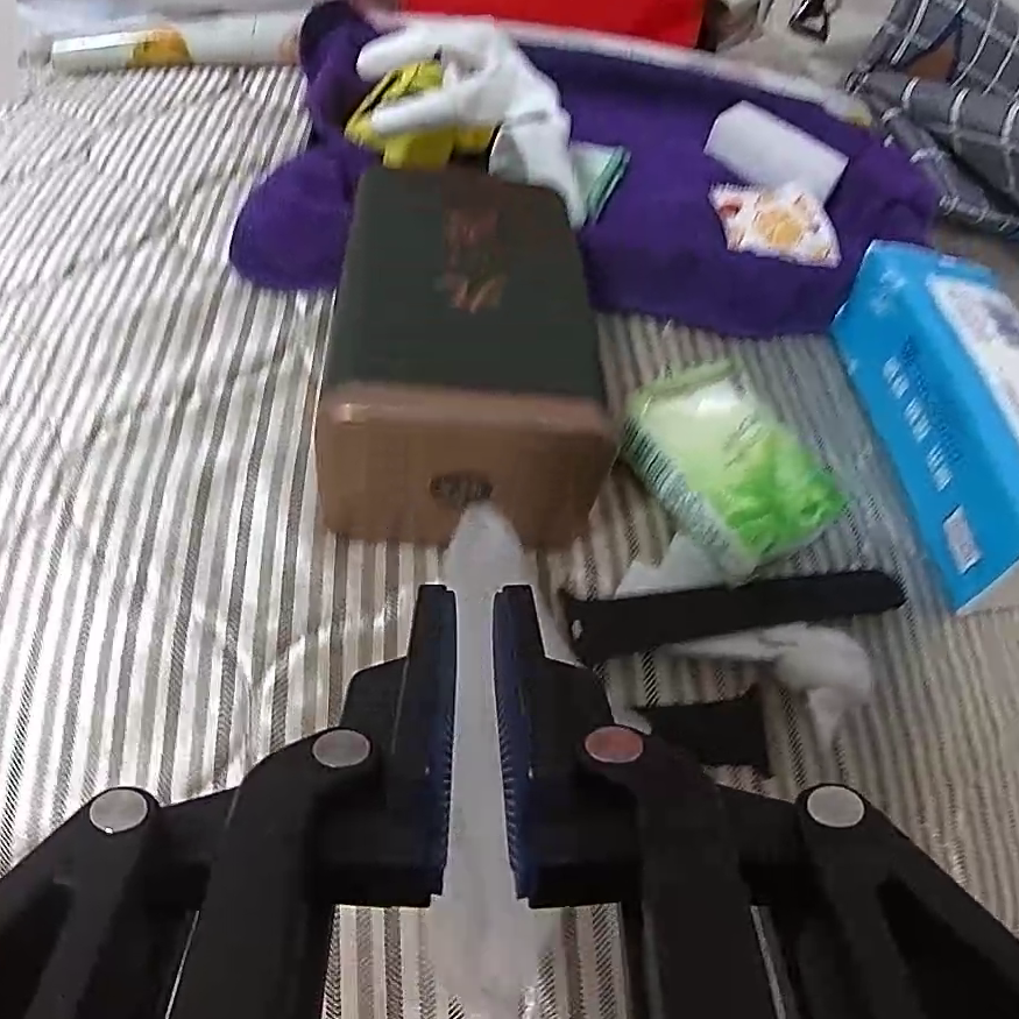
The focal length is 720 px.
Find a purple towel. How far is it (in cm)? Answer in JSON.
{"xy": [666, 198], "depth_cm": 36.0}
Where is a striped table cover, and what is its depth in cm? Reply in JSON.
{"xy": [16, 432], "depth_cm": 23.3}
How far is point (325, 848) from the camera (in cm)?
6.4
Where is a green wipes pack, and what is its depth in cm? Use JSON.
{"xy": [727, 467], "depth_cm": 22.7}
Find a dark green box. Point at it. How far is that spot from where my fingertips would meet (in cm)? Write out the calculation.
Where the fingertips would meet: pixel (468, 612), depth ≈ 13.1 cm
Dark green box: pixel (459, 316), depth ≈ 20.2 cm
Forward = object depth − fingertip depth = 20.2 − 13.1 = 7.1 cm
Right of the fingertips ≈ -0.3 cm
Down from the fingertips ≈ -6.6 cm
Distance = √(forward² + right² + down²) = √(7.1² + (-0.3)² + (-6.6)²) = 9.7 cm
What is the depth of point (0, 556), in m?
0.202
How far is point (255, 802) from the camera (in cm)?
6.4
